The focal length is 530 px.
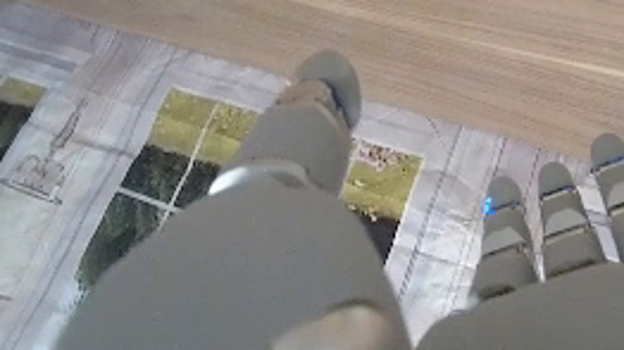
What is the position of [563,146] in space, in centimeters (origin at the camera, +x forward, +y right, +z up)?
(46.1, 23.6, 2.4)

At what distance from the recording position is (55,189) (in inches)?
29.20

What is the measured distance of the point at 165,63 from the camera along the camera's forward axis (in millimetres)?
743

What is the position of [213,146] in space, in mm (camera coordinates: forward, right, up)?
(664, -103, 31)

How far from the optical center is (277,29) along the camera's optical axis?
21.15 inches

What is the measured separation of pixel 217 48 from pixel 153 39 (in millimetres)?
121

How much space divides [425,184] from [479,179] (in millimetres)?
56

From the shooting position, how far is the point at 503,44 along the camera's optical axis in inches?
14.09

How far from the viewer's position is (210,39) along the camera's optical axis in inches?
25.54

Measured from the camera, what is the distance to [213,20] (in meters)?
0.596

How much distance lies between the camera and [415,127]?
558mm

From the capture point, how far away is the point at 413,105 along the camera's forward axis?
1.801ft

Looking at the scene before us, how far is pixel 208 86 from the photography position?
69.8cm

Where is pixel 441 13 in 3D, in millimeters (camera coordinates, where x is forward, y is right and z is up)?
(366, 92, 107)

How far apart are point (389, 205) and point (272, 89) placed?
0.205 metres
